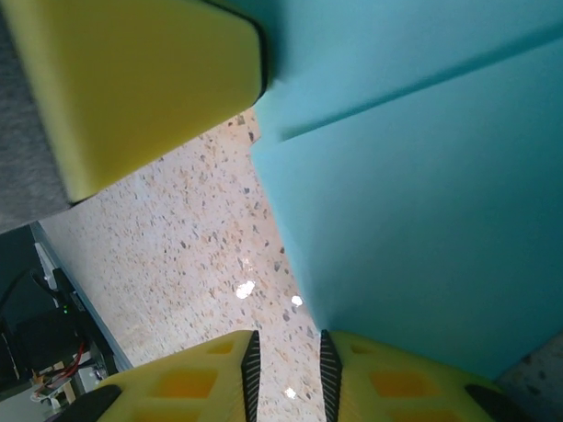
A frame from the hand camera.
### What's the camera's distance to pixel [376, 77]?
2.4 inches.

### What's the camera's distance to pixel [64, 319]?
16.9 inches.

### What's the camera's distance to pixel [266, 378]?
5.1 inches.

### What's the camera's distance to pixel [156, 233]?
6.7 inches.

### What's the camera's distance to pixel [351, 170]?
2.8 inches.

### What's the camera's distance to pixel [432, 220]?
2.4 inches.

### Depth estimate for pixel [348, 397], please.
2.5 inches.

